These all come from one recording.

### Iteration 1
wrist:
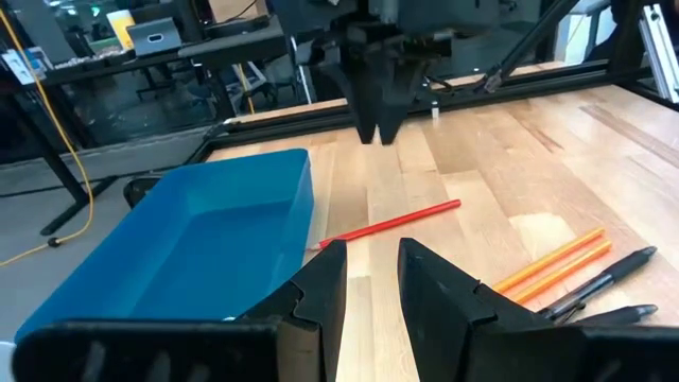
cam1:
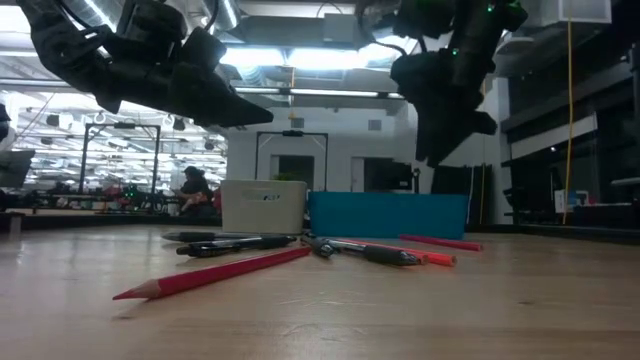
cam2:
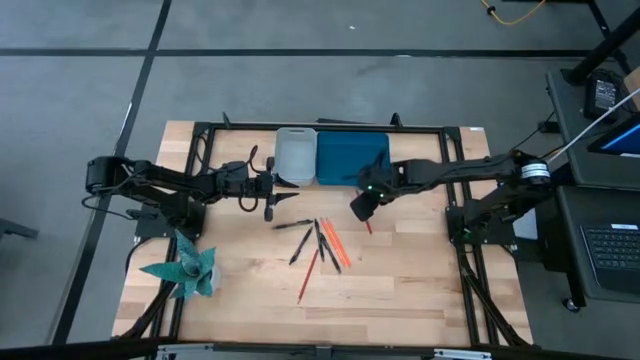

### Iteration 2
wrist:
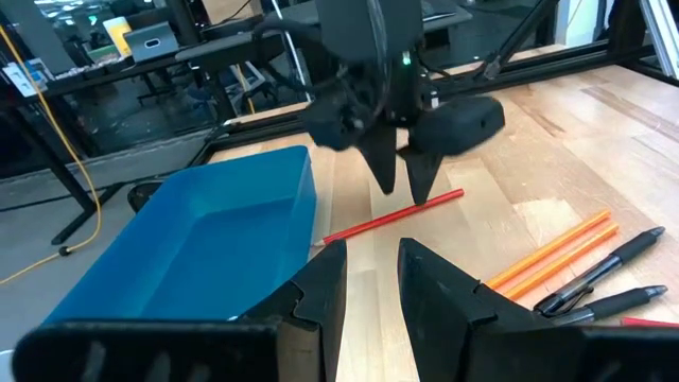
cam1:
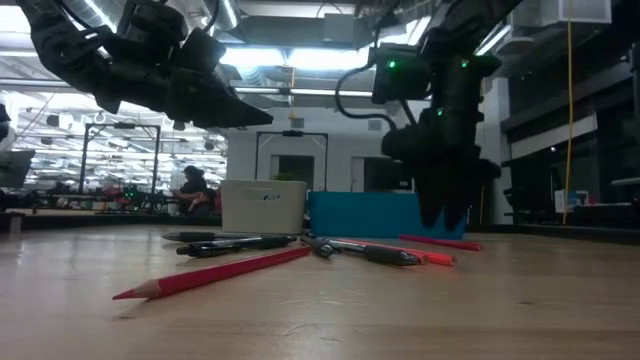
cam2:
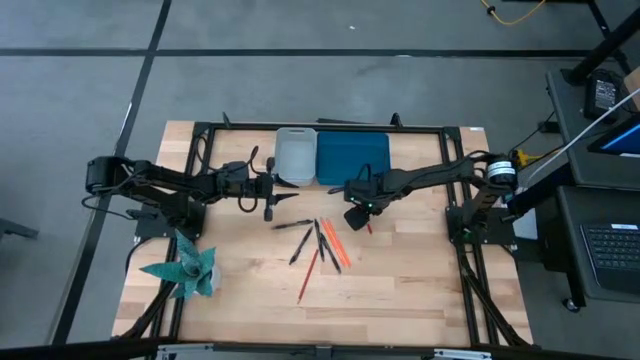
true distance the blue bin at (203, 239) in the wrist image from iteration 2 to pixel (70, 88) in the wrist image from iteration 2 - 1810mm
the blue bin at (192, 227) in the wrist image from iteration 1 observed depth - 433mm
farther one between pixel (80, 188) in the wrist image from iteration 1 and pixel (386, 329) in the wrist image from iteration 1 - pixel (80, 188) in the wrist image from iteration 1
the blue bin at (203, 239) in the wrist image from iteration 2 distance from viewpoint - 416mm
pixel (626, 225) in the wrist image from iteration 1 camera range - 305mm
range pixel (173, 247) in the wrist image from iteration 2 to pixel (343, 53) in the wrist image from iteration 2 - 307mm
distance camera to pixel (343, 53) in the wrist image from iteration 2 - 228mm
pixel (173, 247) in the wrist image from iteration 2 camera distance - 402mm
